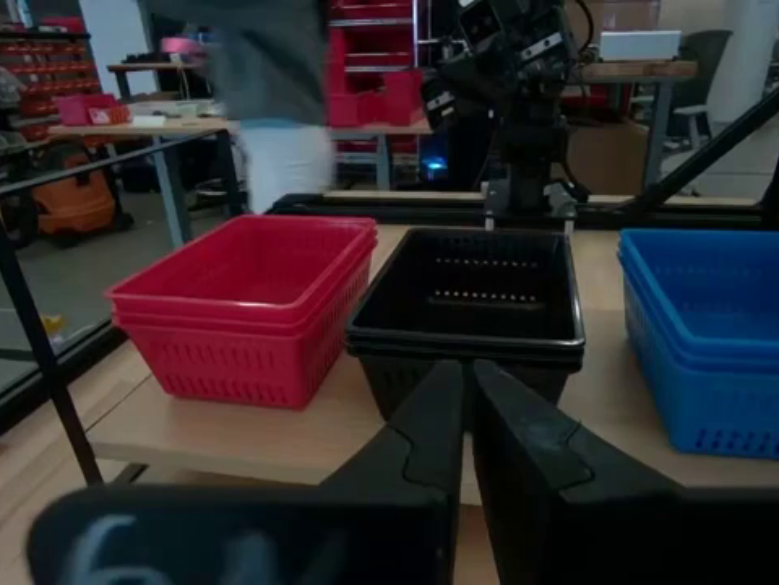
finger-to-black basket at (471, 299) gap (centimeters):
30.2
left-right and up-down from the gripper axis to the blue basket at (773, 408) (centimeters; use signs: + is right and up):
[15.0, -7.5]
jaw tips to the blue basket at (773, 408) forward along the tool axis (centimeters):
11.3
